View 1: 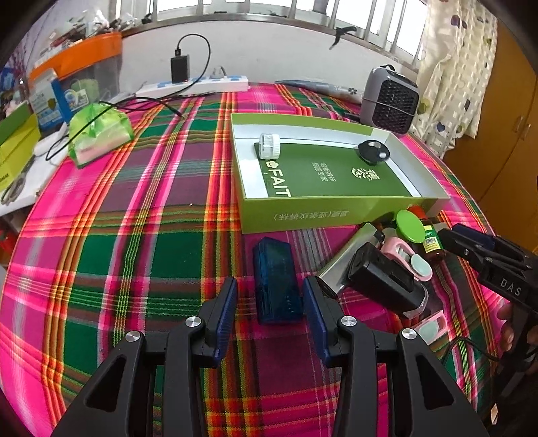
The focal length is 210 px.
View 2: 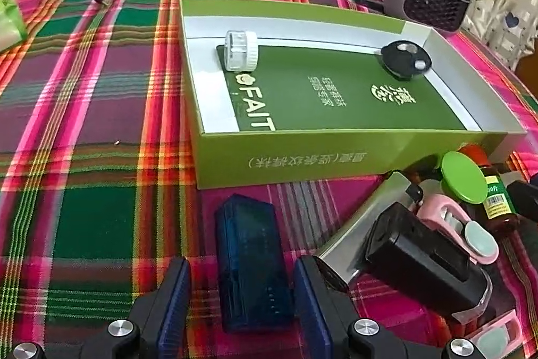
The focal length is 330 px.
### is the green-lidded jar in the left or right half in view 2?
right

